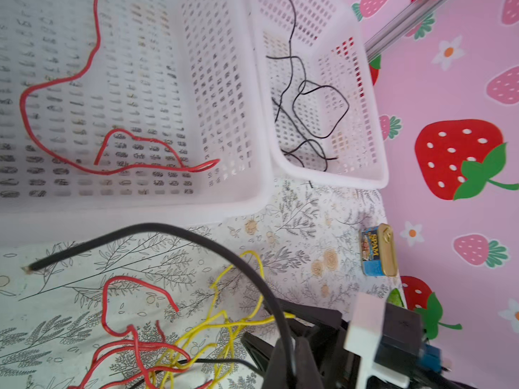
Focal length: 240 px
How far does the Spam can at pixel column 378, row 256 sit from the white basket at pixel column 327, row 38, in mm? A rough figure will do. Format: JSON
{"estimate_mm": 433}
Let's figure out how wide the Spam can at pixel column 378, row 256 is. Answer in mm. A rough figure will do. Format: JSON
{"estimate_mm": 69}
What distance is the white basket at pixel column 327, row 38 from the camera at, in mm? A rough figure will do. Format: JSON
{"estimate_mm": 495}
